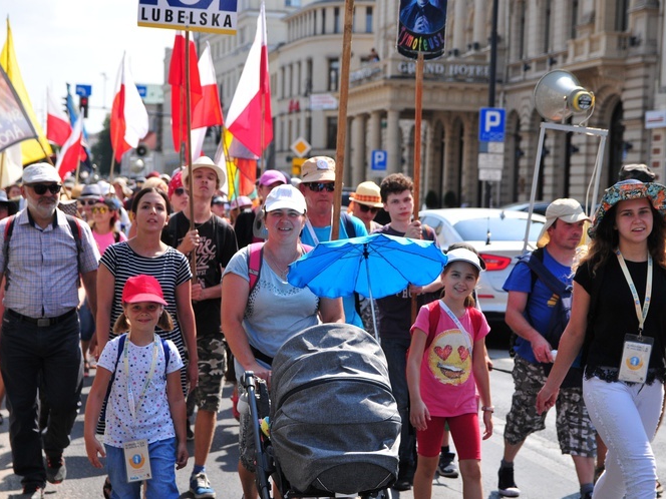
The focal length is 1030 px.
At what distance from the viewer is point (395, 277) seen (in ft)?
17.0

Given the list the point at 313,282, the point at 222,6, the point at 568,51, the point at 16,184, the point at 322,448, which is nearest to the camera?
the point at 322,448

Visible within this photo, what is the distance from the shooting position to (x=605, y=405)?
4.71m

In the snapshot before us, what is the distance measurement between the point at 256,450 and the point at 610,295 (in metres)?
1.81

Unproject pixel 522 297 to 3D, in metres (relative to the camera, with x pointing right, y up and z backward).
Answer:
(1.11, -0.28, -6.10)

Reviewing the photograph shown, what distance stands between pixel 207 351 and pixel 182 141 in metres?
6.64

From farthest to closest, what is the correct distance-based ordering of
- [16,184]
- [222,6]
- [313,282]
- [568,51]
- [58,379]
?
[568,51] → [16,184] → [222,6] → [58,379] → [313,282]

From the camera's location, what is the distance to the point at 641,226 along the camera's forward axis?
15.6 ft

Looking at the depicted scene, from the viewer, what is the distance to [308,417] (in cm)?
381

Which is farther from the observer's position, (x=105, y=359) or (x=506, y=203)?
(x=506, y=203)

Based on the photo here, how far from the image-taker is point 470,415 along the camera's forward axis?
5.39 m

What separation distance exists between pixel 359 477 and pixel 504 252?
332 inches

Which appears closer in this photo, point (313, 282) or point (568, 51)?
point (313, 282)

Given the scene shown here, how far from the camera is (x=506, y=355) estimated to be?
12.1m

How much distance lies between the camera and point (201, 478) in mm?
6256

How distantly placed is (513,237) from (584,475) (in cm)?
677

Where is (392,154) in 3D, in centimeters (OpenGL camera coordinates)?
(286, 454, -4957)

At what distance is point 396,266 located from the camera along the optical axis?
16.7ft

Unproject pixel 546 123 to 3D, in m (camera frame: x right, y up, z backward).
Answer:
(1.63, 0.96, -7.91)

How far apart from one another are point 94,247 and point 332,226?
1.56 m

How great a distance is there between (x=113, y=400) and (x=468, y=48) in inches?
1820

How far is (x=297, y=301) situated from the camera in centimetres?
503

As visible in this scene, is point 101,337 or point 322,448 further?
point 101,337
